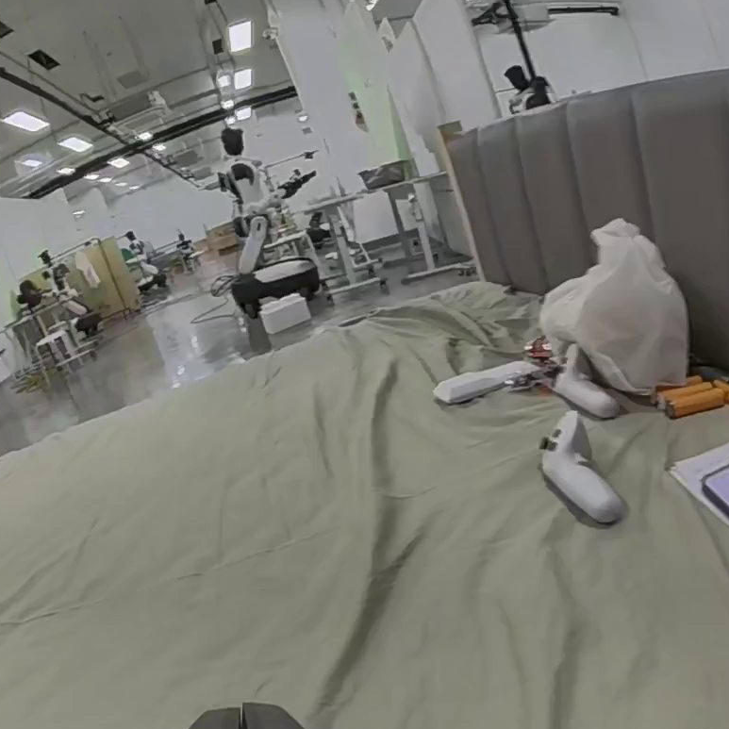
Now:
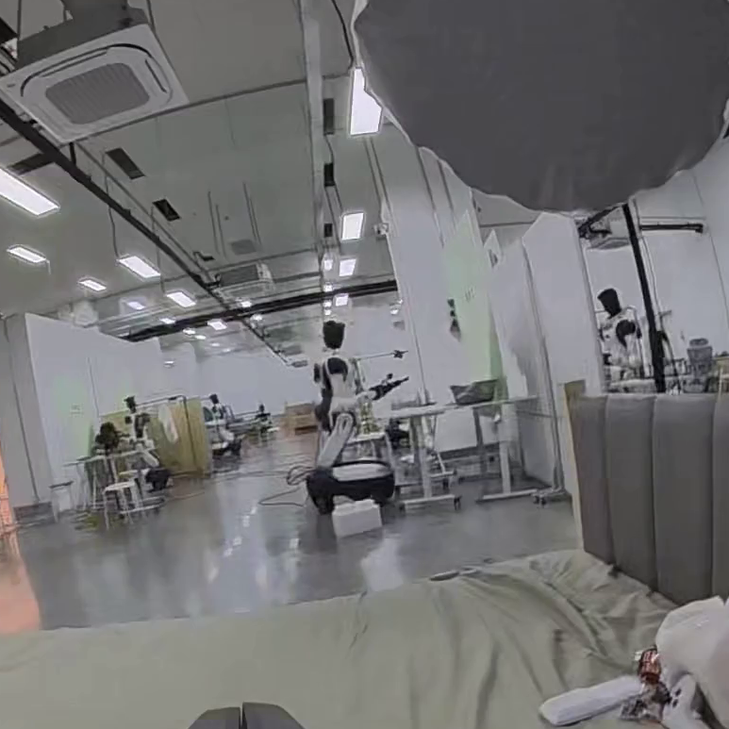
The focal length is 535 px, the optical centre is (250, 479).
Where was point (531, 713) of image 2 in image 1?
[427, 399]
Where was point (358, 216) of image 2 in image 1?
[245, 25]
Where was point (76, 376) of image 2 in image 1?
out of view
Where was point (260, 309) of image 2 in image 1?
[161, 138]
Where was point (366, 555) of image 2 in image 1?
[299, 346]
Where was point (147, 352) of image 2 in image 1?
[53, 206]
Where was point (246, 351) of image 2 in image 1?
[155, 184]
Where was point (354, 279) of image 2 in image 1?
[252, 91]
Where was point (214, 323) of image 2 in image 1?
[116, 162]
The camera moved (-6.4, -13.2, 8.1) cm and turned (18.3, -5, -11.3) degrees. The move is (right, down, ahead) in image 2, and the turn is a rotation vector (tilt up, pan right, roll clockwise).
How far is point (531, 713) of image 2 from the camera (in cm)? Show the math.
Same point in image 1: (427, 399)
Lens distortion: too large to triangulate
Estimated depth ≈ 58.6 cm
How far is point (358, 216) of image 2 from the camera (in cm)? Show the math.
Same point in image 1: (245, 25)
Lens distortion: too large to triangulate
Estimated depth ≈ 672.2 cm
